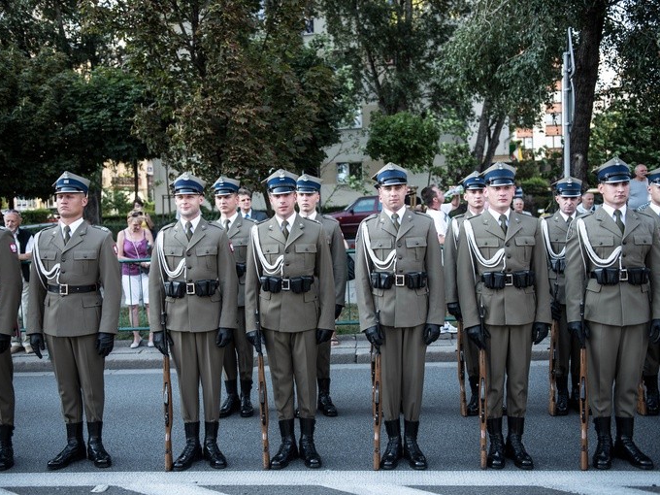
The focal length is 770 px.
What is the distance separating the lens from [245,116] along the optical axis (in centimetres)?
1293

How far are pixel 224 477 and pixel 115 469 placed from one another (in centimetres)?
93

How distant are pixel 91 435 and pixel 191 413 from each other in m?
0.87

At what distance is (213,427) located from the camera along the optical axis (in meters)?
6.17

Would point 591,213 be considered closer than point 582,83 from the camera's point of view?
Yes

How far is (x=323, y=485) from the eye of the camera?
221 inches

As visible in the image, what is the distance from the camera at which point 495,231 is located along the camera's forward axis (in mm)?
5997

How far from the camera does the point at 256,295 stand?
6.23 m

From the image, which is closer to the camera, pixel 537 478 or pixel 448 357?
pixel 537 478

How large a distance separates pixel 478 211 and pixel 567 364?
1.89m

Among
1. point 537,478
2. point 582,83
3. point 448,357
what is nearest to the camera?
point 537,478

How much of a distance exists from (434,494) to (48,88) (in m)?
20.1

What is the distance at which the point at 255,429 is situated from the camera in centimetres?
718

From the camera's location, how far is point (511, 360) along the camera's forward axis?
5.97 metres

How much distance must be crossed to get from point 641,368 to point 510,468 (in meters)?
1.28

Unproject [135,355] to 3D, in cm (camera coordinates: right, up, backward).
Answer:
(-263, -146, -1034)

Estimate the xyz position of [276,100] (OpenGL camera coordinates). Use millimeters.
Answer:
(-1002, 2733, -14283)

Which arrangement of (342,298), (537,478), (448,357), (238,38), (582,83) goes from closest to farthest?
(537,478)
(342,298)
(448,357)
(238,38)
(582,83)

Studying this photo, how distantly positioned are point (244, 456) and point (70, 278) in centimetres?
204

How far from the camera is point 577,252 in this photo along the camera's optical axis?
20.1 feet

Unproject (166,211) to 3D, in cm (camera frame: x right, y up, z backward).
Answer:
(-910, 202, -4265)

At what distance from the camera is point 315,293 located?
6.26 meters
